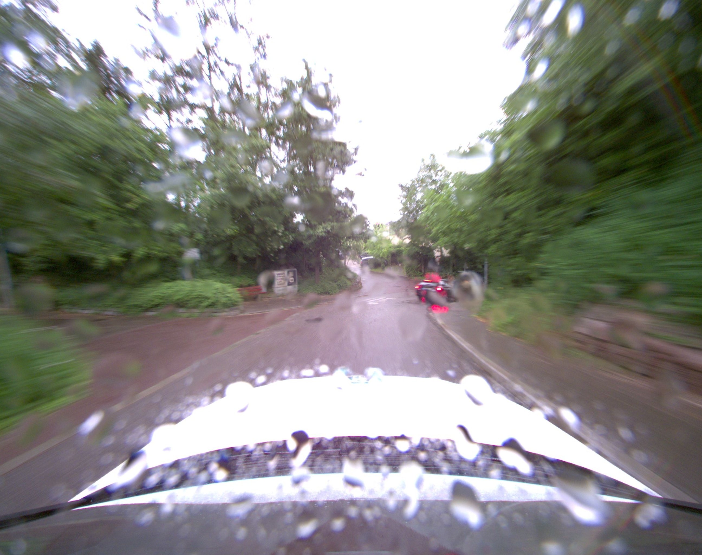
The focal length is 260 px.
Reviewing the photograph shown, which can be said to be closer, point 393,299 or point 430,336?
point 430,336

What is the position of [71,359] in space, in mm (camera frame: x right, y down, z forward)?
(-4149, 1198, 3836)

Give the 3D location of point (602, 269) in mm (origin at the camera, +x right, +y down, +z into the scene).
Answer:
(3510, -96, 3733)

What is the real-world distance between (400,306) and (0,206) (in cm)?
1245

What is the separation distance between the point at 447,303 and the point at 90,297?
1760 cm

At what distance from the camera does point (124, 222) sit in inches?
413

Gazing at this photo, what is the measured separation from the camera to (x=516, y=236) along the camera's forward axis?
257 inches

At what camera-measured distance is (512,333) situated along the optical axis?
587 cm

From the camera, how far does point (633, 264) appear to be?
11.5 ft

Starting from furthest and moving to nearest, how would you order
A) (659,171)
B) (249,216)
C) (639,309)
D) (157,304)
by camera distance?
(249,216) > (157,304) > (659,171) > (639,309)

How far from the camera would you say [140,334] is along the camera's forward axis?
25.4ft

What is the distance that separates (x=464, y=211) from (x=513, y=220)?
4955 millimetres

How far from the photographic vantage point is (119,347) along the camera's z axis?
21.1 ft

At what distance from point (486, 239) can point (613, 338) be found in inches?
173

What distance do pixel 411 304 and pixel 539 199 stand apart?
31.1 ft

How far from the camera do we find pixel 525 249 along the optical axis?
6331 mm

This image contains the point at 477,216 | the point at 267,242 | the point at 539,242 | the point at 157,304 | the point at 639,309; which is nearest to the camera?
the point at 639,309

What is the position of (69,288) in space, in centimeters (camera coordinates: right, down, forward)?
(-1279, 57, 1173)

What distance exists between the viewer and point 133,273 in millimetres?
12384

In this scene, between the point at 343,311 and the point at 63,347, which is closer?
the point at 63,347

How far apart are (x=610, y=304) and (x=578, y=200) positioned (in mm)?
2136

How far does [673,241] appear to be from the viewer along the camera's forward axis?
3078mm

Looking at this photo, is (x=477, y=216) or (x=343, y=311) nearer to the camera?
(x=477, y=216)
